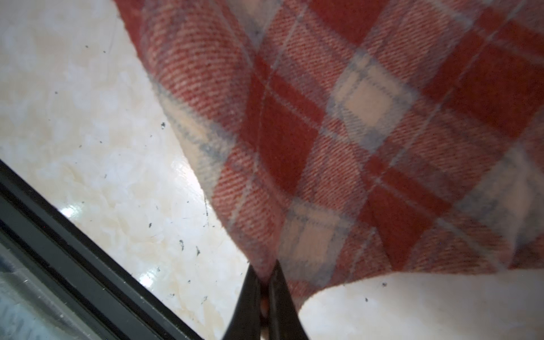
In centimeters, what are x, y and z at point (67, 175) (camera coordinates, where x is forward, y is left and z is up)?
(17.0, 17.6, -1.2)

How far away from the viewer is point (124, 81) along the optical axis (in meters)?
0.155

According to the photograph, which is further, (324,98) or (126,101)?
(126,101)

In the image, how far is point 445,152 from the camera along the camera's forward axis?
117 millimetres

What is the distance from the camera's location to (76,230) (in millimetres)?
172

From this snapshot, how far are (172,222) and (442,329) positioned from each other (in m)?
0.202

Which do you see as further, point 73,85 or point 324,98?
point 73,85

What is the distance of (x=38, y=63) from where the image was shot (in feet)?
0.551

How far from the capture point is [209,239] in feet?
0.490

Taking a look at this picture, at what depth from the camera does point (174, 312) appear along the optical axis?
0.160 metres

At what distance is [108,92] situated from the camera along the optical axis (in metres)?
0.158

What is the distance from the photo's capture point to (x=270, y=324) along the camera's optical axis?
0.217 ft

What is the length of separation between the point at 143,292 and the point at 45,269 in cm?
10.6

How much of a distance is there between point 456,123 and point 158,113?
20.3 centimetres

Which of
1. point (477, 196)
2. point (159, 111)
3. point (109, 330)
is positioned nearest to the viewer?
point (477, 196)

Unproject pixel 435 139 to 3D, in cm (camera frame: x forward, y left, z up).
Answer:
(11.7, -10.6, 1.3)

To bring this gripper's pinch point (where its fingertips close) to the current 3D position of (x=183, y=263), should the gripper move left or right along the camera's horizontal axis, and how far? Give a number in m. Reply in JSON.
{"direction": "left", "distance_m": 0.065}

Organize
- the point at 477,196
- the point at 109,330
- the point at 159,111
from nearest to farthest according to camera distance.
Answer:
the point at 477,196 < the point at 159,111 < the point at 109,330

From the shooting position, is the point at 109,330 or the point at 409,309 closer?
the point at 409,309

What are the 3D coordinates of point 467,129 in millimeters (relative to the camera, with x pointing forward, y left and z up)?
(113, -121, 18)

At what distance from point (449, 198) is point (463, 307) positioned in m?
0.067

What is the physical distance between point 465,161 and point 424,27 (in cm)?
7.9

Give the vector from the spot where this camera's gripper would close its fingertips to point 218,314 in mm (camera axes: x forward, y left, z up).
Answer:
(57, 35, -63)

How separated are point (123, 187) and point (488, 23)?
262 millimetres

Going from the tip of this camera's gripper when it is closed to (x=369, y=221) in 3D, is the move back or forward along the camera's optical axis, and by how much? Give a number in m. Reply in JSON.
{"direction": "forward", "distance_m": 0.036}

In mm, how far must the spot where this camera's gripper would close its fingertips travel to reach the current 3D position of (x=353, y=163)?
85

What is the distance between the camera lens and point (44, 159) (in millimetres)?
173
